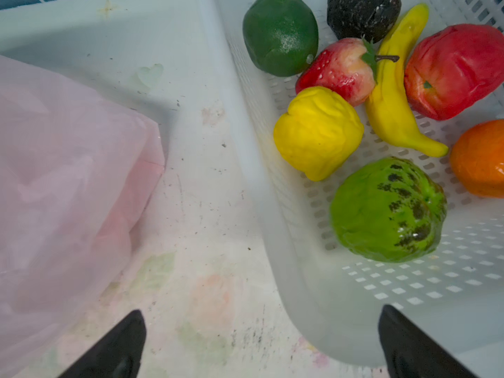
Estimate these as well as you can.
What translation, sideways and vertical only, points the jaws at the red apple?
16cm to the right, then 8cm up.

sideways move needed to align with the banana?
12cm to the right.

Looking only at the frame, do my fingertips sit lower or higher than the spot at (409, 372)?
Higher.

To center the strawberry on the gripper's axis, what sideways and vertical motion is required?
7cm to the right, then 8cm up.

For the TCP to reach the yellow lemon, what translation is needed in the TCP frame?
5cm to the right, then 4cm up, then 11cm forward.

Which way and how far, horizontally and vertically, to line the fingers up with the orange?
19cm to the right, then 2cm up.

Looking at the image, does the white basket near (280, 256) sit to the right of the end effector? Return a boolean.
True

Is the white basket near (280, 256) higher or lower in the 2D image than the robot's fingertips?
Higher.

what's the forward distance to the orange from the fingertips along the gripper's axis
11cm.

